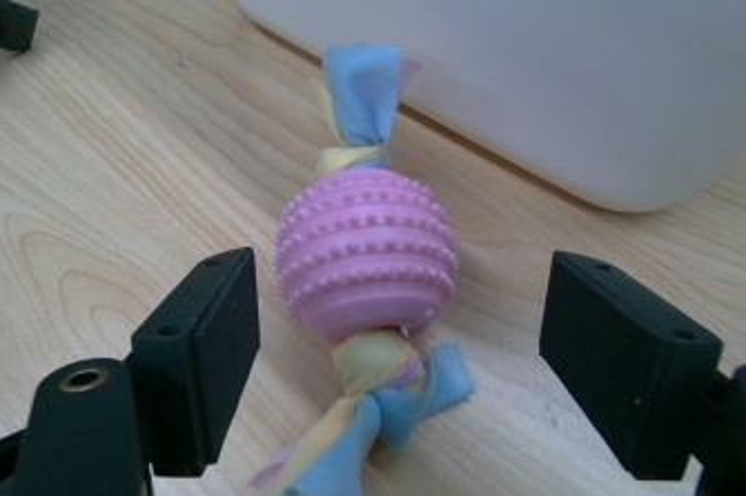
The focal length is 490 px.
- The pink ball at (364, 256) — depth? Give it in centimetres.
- approx. 12.9 cm
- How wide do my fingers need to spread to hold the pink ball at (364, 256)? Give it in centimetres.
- approx. 5.2 cm
